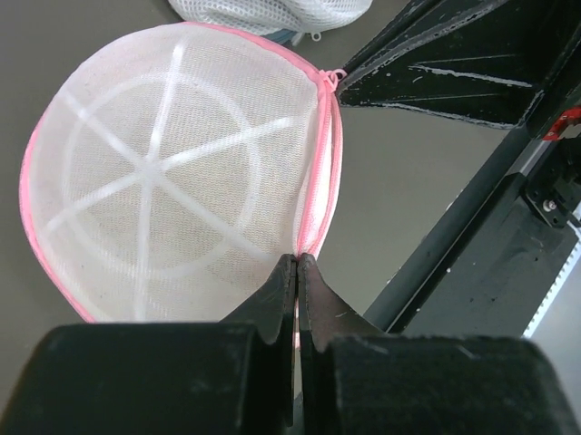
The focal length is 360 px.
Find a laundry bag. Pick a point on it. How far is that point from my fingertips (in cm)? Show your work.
Where the fingertips would meet: pixel (297, 263), depth ≈ 14.9 cm
Laundry bag: pixel (182, 163), depth ≈ 15.1 cm
Forward = object depth - fingertip depth = 15.1 - 14.9 = 0.2 cm
Right of the fingertips ≈ -4.9 cm
Down from the fingertips ≈ -4.2 cm
Distance = sqrt(forward^2 + right^2 + down^2) = sqrt(0.2^2 + (-4.9)^2 + (-4.2)^2) = 6.5 cm
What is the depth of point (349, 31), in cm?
33.7
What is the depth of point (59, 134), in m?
0.162
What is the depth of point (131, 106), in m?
0.155
